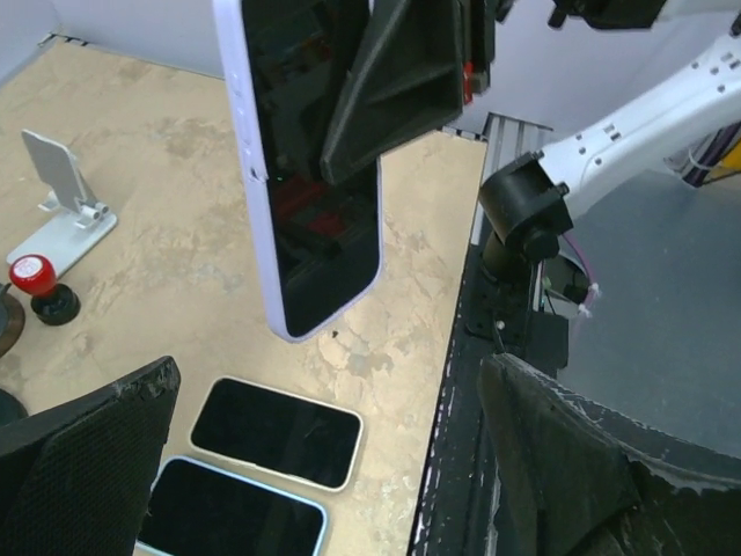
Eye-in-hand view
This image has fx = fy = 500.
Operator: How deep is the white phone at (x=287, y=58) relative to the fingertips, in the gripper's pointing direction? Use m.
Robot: 0.091 m
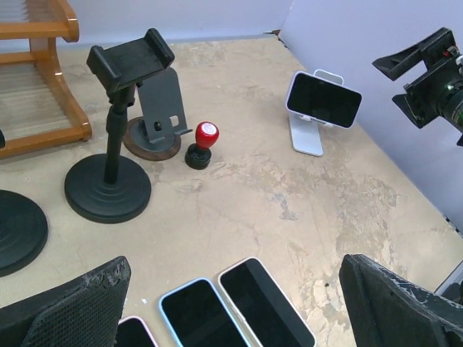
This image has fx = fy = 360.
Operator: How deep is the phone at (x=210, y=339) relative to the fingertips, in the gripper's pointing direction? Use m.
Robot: 0.084 m
